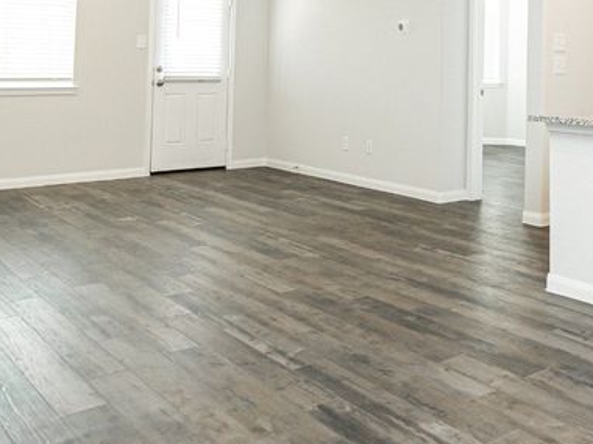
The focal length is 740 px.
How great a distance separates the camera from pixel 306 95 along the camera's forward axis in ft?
26.3

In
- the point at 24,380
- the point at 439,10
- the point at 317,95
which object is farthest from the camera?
the point at 317,95

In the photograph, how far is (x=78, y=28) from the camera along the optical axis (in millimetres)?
7612

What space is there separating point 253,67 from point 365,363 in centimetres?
612

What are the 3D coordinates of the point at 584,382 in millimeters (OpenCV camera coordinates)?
(1034, 584, 2602)

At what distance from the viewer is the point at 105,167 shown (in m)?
7.96

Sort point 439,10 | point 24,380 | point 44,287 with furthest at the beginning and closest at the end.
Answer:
point 439,10
point 44,287
point 24,380

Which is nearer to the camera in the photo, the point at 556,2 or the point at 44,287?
the point at 44,287

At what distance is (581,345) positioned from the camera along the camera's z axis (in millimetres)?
2950

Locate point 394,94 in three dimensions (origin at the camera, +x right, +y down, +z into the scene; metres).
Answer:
(0.90, -1.18, 6.78)

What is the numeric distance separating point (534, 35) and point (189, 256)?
2852 millimetres

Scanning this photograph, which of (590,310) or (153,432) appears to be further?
(590,310)

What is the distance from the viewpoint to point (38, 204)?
660cm

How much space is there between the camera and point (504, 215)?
572cm

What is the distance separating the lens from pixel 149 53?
7963 mm

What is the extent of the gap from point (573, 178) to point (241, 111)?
5.57 metres

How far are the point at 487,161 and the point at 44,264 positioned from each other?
6.00 meters

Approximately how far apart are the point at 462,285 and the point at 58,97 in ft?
16.6

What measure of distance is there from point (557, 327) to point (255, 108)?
5.99 metres

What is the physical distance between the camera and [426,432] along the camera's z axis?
7.71ft

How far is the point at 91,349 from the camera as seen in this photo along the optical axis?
327 centimetres

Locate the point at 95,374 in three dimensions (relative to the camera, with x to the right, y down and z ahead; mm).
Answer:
(-683, 534, 3016)
